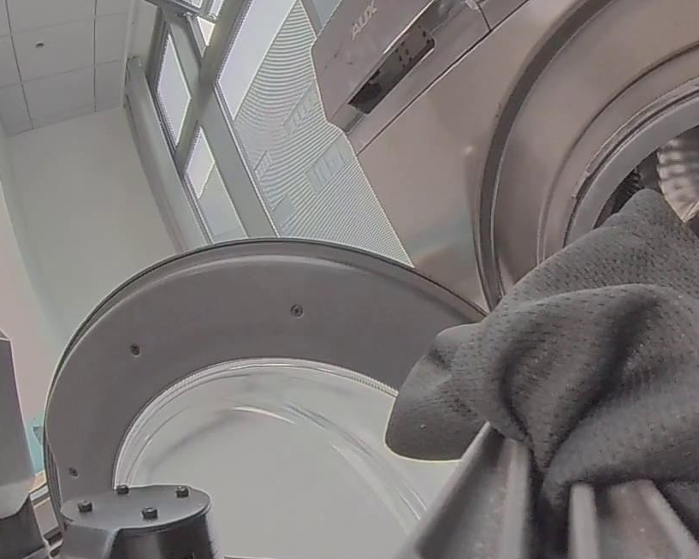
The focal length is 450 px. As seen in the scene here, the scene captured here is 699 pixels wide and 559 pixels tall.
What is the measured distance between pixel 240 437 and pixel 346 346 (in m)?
0.10

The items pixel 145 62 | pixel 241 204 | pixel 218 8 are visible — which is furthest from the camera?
pixel 145 62

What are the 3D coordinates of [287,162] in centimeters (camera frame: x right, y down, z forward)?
(-32.8, -57.3, 229.9)

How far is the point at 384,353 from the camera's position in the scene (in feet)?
1.08

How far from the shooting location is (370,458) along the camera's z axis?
0.30m

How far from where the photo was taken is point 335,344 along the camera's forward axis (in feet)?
1.09

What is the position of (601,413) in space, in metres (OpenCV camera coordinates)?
(0.042, 0.026, 0.070)

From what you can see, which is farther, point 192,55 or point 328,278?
point 192,55

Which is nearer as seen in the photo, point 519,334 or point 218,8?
point 519,334

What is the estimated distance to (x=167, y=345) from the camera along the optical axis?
13.53 inches

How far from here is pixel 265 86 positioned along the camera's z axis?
2.21 m

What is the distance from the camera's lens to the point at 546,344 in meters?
0.07

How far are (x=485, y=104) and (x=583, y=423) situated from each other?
0.803ft

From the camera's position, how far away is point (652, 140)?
0.616 feet

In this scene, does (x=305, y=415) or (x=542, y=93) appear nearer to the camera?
(x=542, y=93)

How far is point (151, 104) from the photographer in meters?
3.79

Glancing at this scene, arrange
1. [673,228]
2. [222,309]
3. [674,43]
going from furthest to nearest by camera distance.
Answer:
1. [222,309]
2. [674,43]
3. [673,228]

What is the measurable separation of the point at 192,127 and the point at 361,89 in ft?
10.73

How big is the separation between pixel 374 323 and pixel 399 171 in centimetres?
13.4

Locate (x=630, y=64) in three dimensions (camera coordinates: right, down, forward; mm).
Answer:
(143, -112, 182)

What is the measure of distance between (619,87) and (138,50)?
4.38 m

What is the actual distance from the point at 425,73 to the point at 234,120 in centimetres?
268.6

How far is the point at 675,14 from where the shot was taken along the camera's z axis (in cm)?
14.8
